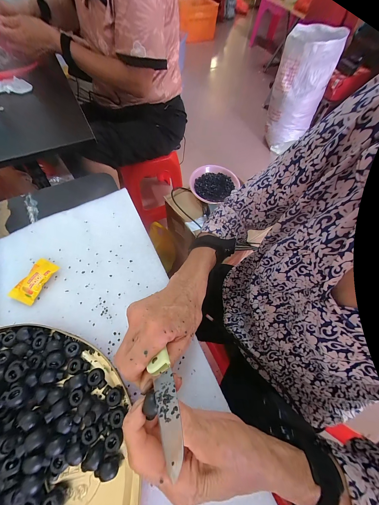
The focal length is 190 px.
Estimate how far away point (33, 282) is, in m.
0.261
